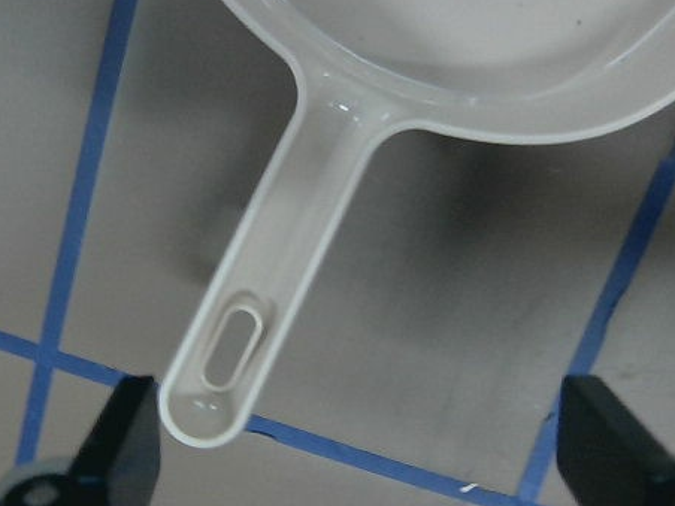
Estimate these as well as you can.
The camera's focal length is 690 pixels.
Range to pixel [56, 496]? Report lengths in centimeters.
9.7 cm
i need the depth for pixel [339, 79]
Report lengths in centimeters.
27.0 cm
Give me the depth of pixel [441, 93]. Report lengths in centimeters.
28.2 cm
From the camera, how far is pixel [238, 448]? Report lengths in centimeters.
32.2 cm
If I'm looking through this camera, how far away is pixel [120, 241]? Report lengths in centimeters.
31.2 cm
Please estimate how far pixel [238, 448] lies from pixel [123, 461]. Report lengths in centimeters.
21.7 cm
Is pixel [182, 376] farther from the camera than pixel [123, 461], or is it the other way around?
pixel [182, 376]
Measure pixel [441, 93] to pixel [56, 496], straight line. Report lengths in centimeters.
22.5 cm
